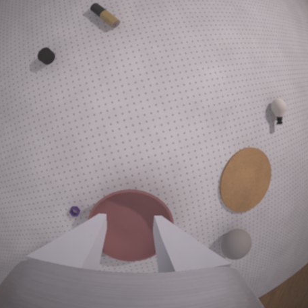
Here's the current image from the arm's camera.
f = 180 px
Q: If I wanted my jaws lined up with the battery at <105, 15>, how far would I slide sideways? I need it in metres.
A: Left: 0.034 metres.
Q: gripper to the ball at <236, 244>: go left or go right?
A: Right.
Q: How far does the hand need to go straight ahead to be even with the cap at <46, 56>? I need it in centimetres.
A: About 6.6 centimetres.
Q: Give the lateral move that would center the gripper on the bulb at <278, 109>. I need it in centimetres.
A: Right: 21.3 centimetres.
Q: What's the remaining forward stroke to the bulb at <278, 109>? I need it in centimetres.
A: About 6.0 centimetres.
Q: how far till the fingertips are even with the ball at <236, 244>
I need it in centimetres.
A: About 3.7 centimetres.
